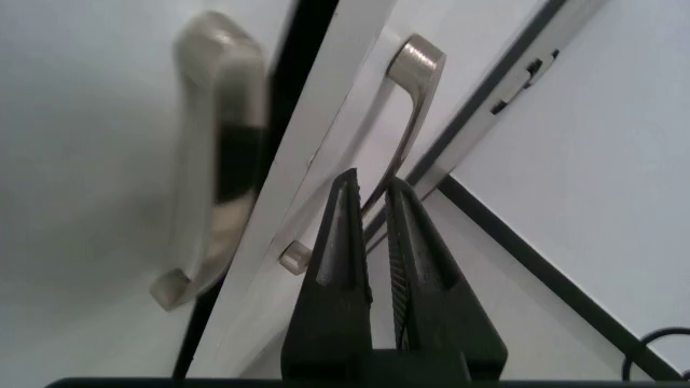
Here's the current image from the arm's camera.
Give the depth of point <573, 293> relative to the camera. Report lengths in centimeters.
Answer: 83.9 centimeters
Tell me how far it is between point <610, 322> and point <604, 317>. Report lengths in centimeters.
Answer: 1.6 centimeters
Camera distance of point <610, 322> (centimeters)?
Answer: 81.5 centimeters
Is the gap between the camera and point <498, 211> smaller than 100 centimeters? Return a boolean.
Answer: True
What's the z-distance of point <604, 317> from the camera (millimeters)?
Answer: 821 millimeters
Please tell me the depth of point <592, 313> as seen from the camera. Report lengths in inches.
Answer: 32.7 inches
